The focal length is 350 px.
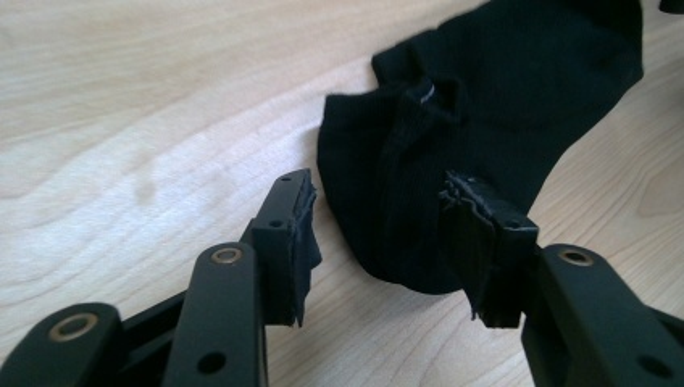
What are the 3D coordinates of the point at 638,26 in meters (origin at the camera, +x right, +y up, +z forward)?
(0.156, 0.088, 0.184)

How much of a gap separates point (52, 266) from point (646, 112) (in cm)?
28.1

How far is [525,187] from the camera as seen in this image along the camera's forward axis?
6.03 inches

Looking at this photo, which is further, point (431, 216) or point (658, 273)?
point (658, 273)

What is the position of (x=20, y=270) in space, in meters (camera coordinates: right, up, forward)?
(-0.090, -0.021, 0.097)

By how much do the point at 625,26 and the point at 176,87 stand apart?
0.221 meters

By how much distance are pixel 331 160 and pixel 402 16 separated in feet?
0.290

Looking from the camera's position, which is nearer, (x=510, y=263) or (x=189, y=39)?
(x=510, y=263)

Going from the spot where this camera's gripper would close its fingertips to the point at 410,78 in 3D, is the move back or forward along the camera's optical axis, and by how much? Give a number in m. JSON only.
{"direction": "forward", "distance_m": 0.032}

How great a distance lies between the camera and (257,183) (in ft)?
0.402

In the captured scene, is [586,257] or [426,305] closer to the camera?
[586,257]

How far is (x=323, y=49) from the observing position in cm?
14.3

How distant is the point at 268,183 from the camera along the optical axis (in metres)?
0.124

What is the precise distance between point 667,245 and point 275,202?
20.6cm

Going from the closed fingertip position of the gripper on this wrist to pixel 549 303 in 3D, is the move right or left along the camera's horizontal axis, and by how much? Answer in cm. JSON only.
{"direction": "right", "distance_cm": 2.9}

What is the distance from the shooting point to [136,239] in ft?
0.353

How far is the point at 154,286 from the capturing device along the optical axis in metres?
0.106

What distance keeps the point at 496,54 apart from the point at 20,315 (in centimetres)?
19.9

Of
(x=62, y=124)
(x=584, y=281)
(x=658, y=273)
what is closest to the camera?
(x=584, y=281)

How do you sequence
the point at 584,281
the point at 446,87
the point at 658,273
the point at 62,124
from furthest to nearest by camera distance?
the point at 658,273 → the point at 446,87 → the point at 62,124 → the point at 584,281

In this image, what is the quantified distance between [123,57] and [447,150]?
0.118 m

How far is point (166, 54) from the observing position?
4.87 inches

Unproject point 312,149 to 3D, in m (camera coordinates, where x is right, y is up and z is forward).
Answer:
(-0.011, 0.016, 0.126)

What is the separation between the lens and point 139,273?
106 mm

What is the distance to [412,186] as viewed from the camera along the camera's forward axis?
0.379 feet

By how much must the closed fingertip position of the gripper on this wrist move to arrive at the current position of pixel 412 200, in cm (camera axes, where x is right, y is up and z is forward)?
(1.3, 0.0, 0.3)

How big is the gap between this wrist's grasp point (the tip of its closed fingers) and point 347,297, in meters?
0.037
